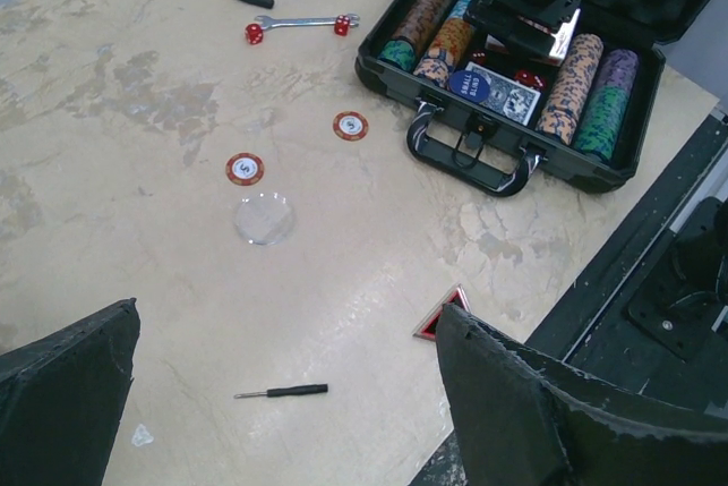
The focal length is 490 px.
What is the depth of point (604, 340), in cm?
46.3
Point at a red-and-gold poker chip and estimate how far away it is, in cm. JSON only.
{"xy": [245, 165], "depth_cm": 51.8}
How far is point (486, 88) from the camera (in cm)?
55.3
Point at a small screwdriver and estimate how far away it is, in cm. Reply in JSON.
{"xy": [318, 388], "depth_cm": 42.1}
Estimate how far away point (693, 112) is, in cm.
61.4
